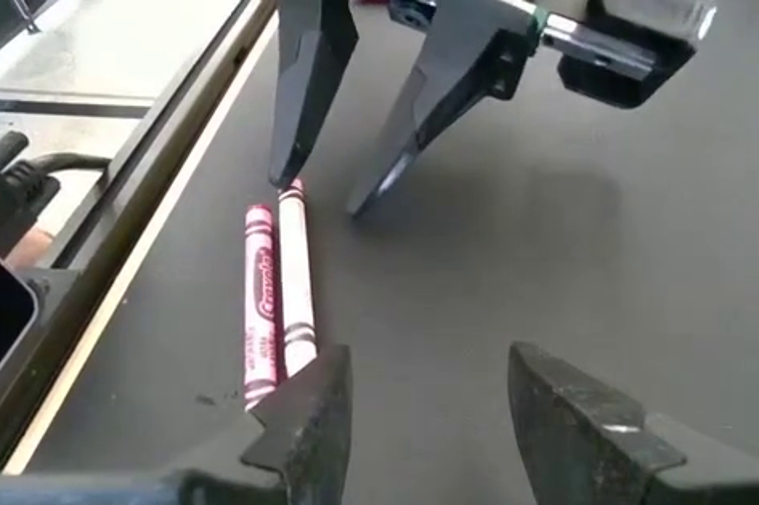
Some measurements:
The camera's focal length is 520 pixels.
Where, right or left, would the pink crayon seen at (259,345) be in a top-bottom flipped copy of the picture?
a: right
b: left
b: left
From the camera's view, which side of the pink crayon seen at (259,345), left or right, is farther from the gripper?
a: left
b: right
a: left
